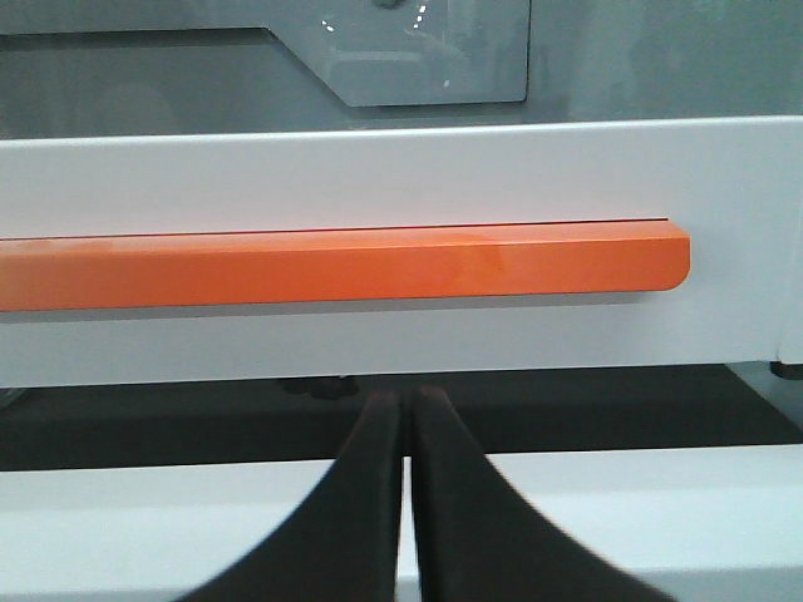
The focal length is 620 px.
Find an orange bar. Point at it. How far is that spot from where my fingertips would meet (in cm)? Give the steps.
Where the fingertips would meet: pixel (403, 433), depth ≈ 12.0 cm
Orange bar: pixel (586, 256), depth ≈ 22.7 cm
Ahead = object depth − fingertip depth = 22.7 − 12.0 = 10.7 cm
Right of the fingertips ≈ 6.7 cm
Down from the fingertips ≈ -3.8 cm
Distance = √(ahead² + right² + down²) = √(10.7² + 6.7² + (-3.8)²) = 13.2 cm
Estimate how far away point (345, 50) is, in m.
0.865
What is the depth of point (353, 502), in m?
0.079
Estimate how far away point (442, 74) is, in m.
0.880
